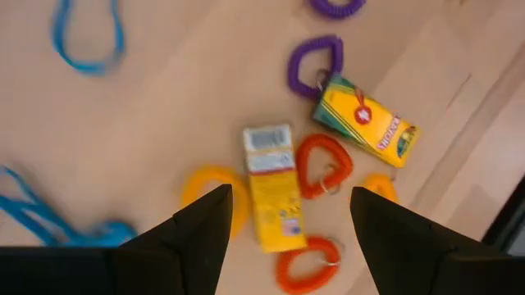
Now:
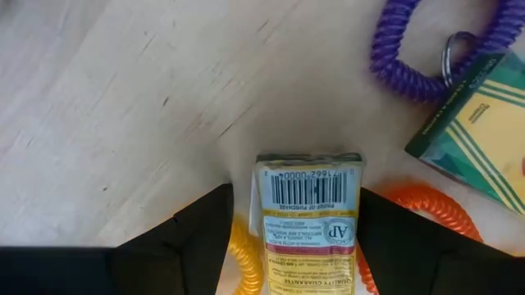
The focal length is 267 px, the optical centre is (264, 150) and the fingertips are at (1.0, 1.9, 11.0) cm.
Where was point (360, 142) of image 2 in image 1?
[289, 118]
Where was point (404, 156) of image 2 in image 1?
[309, 123]
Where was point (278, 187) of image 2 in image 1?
[254, 138]
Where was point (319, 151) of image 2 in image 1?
[271, 123]
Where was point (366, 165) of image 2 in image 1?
[293, 128]
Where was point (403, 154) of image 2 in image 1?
[308, 121]
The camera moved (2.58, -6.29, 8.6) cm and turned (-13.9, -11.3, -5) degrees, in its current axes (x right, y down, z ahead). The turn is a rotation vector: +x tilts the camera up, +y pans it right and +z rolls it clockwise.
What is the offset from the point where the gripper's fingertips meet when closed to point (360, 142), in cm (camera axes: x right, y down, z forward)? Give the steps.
In image 1: (289, 118)
Lens distortion: small
Without the rotation = (289, 118) rotated by (13.9, 11.3, 5) degrees = (353, 51)
Disparity in y = 51 - 142 = -91 px
Pixels from centre = 51 - 150 = -99 px
Depth = (focal length × move down - pixels from centre × move ahead) / disparity = (267 × (-6.29) - (-99) × 8.6) / (-91) = (-1679.43 - (-851.4)) / (-91) = -828.03 / (-91) = 9.1 cm
Right of the camera = (x - centre x) × depth / focal length = (360 - 264) × 9.1 / 267 = 3.3 cm
Down from the camera = (y - centre y) × depth / focal length = (142 - 150) × 9.1 / 267 = -0.3 cm
From the fingertips = (right, down, depth) - fingertips = (3.3, -0.3, 9.1) - (1.0, 1.9, 11.0) = (2.3, -2.2, -1.9) cm
Would closing now pinch that exact spot? no
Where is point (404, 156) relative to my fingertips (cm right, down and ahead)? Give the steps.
In image 1: (309, 123)
Lens distortion: small
Without the rotation = (309, 123) rotated by (13.9, 11.3, 5) degrees = (376, 58)
Disparity in y = 58 - 156 = -98 px
Pixels from centre = 58 - 150 = -92 px
Depth = (focal length × move down - pixels from centre × move ahead) / disparity = (267 × (-6.29) - (-92) × 8.6) / (-98) = (-1679.43 - (-791.2)) / (-98) = -888.23 / (-98) = 9.1 cm
Right of the camera = (x - centre x) × depth / focal length = (404 - 264) × 9.1 / 267 = 4.8 cm
Down from the camera = (y - centre y) × depth / focal length = (156 - 150) × 9.1 / 267 = 0.2 cm
From the fingertips = (right, down, depth) - fingertips = (4.8, 0.2, 9.1) - (1.0, 1.9, 11.0) = (3.8, -1.7, -1.9) cm
Would closing now pinch that exact spot? no
